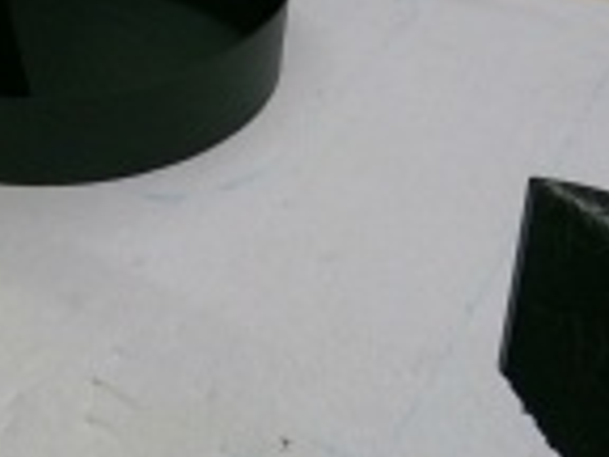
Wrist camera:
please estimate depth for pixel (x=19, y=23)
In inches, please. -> 13.4 inches
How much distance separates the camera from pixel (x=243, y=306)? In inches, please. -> 9.2 inches
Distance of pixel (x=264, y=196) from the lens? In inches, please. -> 10.6 inches
